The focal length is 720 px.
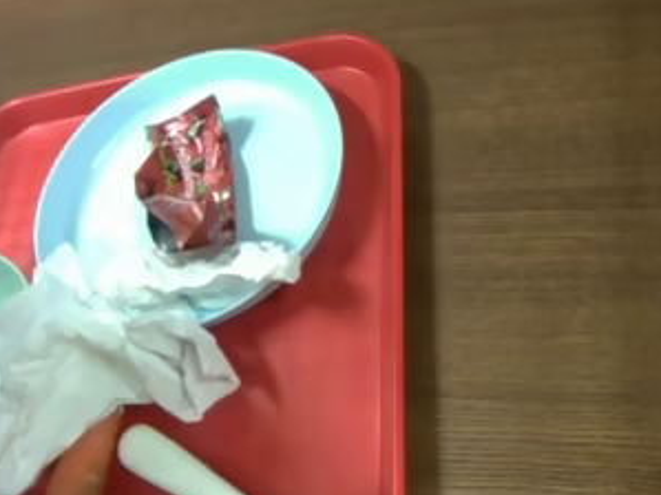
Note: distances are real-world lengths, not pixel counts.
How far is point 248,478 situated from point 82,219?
0.642 ft

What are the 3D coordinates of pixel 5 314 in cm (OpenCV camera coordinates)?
(-14.5, 3.2, 35.0)

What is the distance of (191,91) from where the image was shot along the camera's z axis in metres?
0.46

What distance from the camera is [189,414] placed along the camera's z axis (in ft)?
1.14

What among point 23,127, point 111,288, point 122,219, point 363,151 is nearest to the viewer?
point 111,288

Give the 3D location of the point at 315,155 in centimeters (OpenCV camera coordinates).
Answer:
(-0.7, -5.0, 40.4)

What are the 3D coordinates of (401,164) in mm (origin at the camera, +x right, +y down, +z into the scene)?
(38, -42, 373)

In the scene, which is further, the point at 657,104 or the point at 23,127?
the point at 23,127

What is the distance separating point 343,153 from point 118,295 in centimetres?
14.0

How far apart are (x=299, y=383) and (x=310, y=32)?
0.773 ft

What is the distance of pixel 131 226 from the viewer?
0.43 m

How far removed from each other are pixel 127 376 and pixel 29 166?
0.679 feet

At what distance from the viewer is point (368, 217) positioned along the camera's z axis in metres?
0.38

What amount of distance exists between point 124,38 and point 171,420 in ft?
0.95

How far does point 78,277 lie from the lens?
1.166 feet

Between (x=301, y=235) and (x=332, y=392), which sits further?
(x=301, y=235)

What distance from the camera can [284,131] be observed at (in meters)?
0.42

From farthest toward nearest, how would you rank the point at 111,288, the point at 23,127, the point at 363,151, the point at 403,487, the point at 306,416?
1. the point at 23,127
2. the point at 363,151
3. the point at 111,288
4. the point at 306,416
5. the point at 403,487

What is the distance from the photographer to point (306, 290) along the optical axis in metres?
0.38

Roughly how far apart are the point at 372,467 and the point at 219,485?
71mm

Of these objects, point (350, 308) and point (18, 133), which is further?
point (18, 133)

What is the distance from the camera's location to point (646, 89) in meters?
0.36

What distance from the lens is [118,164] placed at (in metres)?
0.46
